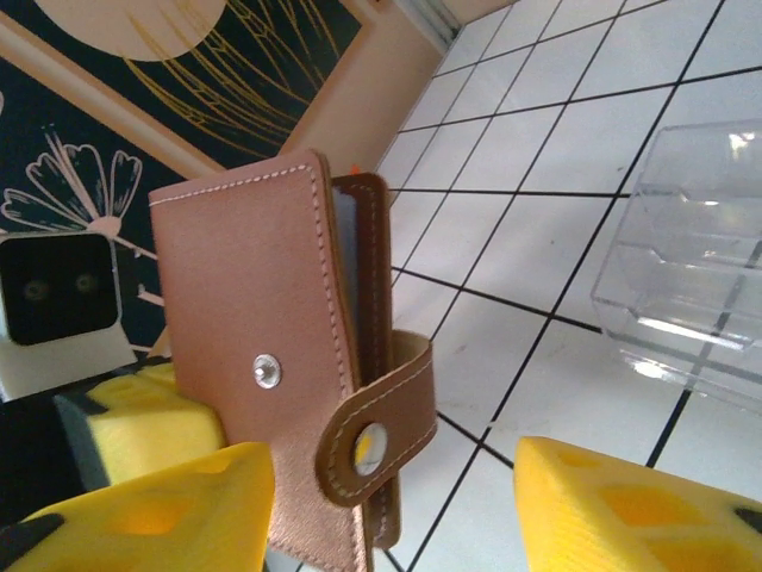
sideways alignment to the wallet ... left 25 millimetres
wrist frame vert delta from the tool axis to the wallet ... up 9 millimetres
